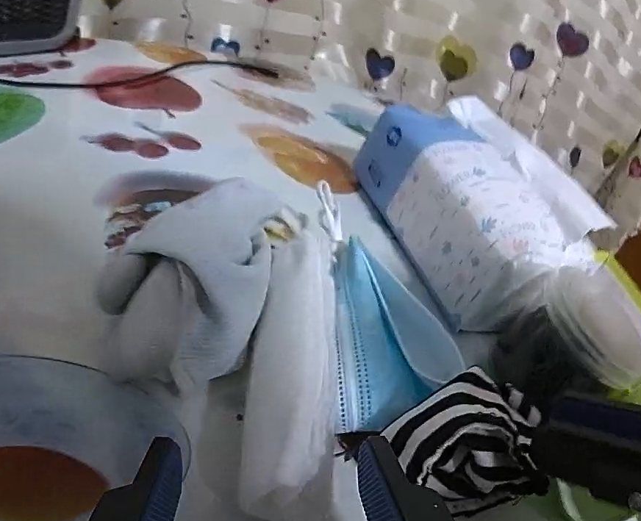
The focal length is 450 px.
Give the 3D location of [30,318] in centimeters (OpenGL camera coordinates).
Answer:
(-10.5, -1.8, -14.0)

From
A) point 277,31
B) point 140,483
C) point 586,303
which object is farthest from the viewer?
point 277,31

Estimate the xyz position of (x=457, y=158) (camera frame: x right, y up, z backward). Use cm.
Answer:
(7.5, 5.7, -23.7)

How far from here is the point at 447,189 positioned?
230mm

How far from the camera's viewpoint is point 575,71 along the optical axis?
0.695 m

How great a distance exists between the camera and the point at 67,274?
161 millimetres

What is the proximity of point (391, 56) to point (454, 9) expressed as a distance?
0.429 feet

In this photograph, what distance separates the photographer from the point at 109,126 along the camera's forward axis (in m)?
0.255

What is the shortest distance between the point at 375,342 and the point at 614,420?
90mm

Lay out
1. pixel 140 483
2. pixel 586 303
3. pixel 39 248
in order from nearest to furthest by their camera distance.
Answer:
pixel 140 483, pixel 39 248, pixel 586 303

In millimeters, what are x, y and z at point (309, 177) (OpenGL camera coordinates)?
(-6, 54, -291)

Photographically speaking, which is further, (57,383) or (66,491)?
(57,383)

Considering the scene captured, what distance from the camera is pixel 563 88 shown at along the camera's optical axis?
72.0 centimetres

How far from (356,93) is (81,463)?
1.502 ft

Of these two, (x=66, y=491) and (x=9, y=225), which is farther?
(x=9, y=225)

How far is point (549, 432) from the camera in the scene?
0.117 metres

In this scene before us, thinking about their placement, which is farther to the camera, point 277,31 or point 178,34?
point 277,31

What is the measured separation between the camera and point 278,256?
0.152 metres

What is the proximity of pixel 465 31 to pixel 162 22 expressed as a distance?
0.438m

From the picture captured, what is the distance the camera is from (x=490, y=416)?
0.131m

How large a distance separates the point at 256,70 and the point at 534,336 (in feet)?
1.180

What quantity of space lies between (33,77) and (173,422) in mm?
302

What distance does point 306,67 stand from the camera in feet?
2.037
